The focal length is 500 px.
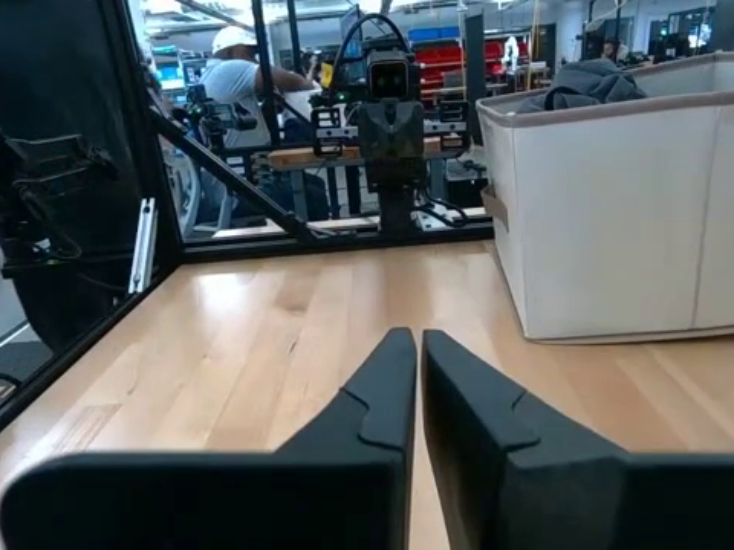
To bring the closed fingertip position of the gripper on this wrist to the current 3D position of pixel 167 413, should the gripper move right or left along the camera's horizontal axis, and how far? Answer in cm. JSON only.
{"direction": "left", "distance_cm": 17.8}

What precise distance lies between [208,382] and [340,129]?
0.328 m

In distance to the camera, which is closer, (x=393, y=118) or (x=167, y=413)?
(x=167, y=413)

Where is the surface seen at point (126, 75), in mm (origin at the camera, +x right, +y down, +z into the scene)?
(-340, -281, 696)

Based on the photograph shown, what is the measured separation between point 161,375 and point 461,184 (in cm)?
188.8

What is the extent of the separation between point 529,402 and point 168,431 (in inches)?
14.97

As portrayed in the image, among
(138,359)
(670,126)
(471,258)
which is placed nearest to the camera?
(670,126)

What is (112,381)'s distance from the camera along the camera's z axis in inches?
18.56

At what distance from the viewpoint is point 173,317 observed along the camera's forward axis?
1.948 ft

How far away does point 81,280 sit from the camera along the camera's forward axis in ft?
2.567

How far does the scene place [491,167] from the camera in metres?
0.530

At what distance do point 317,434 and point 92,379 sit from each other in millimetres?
496

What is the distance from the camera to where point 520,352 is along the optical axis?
1.460 feet

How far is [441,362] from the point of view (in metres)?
0.087

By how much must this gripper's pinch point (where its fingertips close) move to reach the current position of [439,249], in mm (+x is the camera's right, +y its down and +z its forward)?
(94, -55, 611)

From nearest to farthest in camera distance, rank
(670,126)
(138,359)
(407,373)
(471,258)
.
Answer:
1. (407,373)
2. (670,126)
3. (138,359)
4. (471,258)

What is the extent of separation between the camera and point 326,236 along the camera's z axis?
761mm

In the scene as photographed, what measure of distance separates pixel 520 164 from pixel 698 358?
0.722 ft

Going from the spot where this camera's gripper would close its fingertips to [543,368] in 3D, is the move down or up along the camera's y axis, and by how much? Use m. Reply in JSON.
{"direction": "down", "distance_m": 0.061}

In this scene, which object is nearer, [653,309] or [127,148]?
[653,309]

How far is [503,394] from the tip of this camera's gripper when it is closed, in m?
0.037

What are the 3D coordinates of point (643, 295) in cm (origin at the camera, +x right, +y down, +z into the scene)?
(23.5, 1.8, 41.9)

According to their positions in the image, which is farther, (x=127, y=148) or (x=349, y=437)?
(x=127, y=148)

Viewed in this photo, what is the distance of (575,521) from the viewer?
0.141ft

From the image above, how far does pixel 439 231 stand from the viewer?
0.746 meters

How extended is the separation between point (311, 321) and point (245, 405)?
0.151m

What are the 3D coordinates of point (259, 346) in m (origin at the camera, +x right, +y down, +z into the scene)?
(-0.110, 0.072, 0.506)
